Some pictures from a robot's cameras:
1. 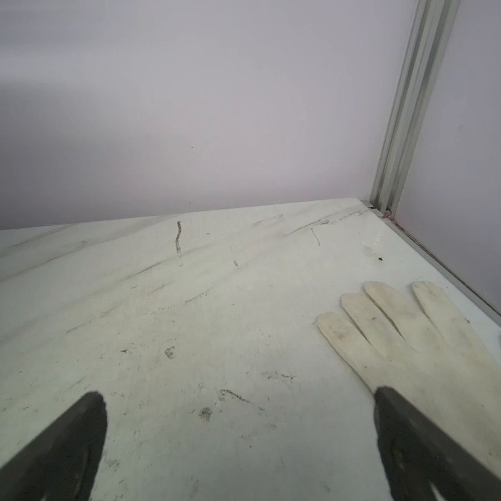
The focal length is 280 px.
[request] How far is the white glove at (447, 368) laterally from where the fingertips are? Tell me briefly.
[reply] About 6.2 in right.
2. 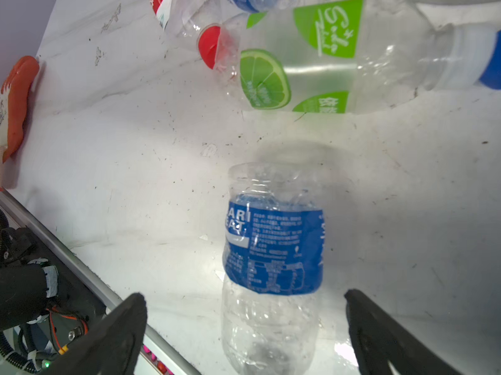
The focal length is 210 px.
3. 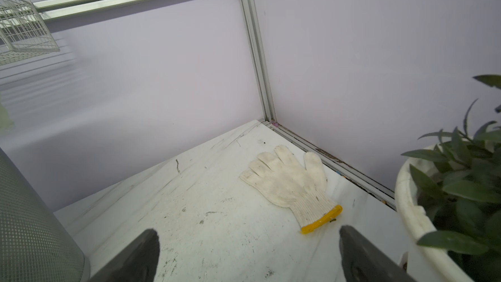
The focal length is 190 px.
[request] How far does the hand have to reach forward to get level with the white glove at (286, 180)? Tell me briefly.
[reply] 8.7 in ahead.
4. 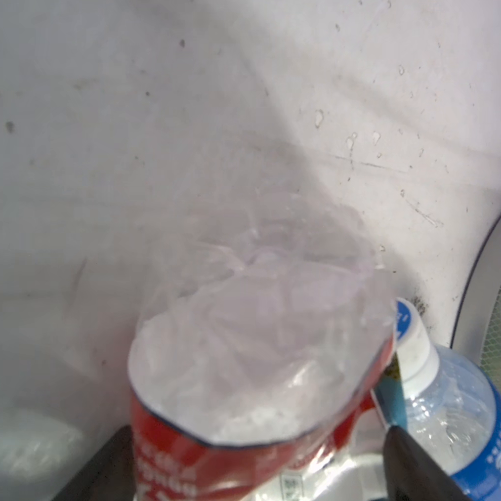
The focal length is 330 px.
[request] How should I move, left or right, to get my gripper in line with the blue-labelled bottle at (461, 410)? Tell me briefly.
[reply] From what I can see, right.
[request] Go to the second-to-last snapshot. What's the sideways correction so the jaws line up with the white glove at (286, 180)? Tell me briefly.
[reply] It comes to 3.2 in right.
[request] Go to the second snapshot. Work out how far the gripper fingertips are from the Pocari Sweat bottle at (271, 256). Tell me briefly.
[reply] Around 1.2 in to the Pocari Sweat bottle at (271, 256).
